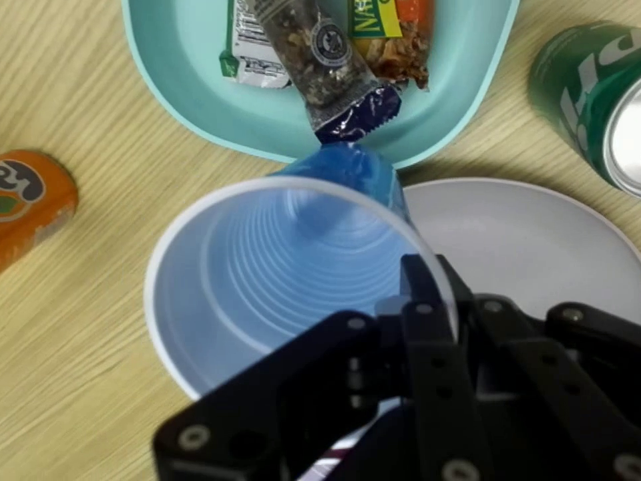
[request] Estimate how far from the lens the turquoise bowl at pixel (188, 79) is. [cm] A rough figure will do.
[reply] Somewhere near 27 cm.
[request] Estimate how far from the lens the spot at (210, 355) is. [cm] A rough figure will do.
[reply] Somewhere near 18 cm.
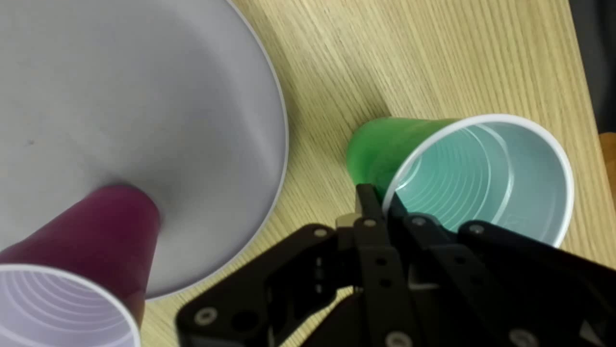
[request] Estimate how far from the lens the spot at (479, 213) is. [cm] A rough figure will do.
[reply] Somewhere near 20 cm.
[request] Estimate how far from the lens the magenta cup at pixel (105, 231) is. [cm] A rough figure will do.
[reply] Somewhere near 19 cm.
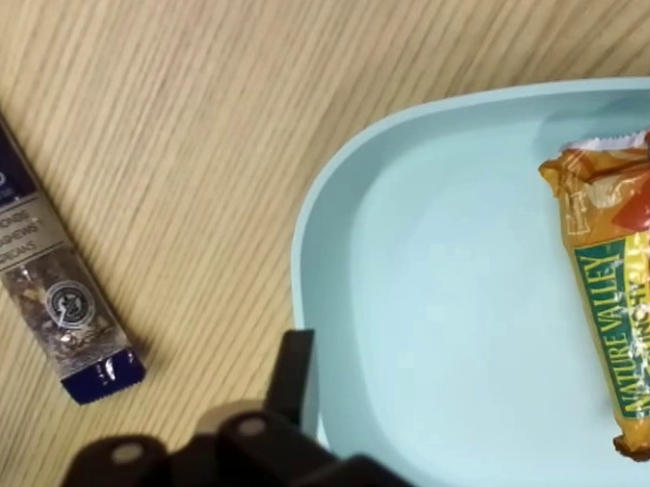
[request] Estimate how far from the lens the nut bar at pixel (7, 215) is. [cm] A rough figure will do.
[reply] Somewhere near 30 cm.
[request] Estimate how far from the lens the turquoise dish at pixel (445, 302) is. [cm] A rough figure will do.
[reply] Somewhere near 28 cm.
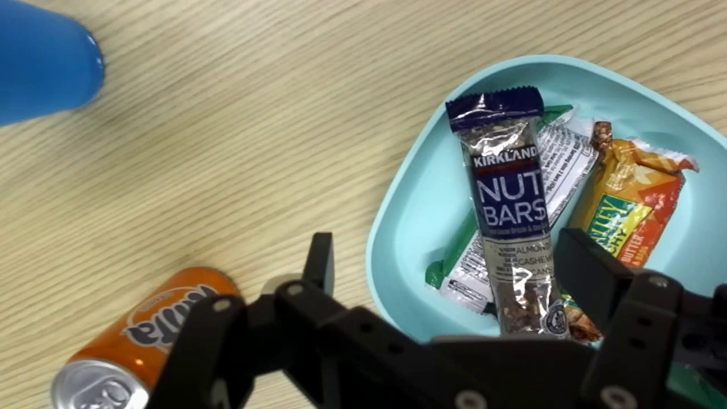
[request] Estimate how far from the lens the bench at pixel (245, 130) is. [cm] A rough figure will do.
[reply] Somewhere near 27 cm.
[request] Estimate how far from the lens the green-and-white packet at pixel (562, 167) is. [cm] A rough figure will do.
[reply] Somewhere near 23 cm.
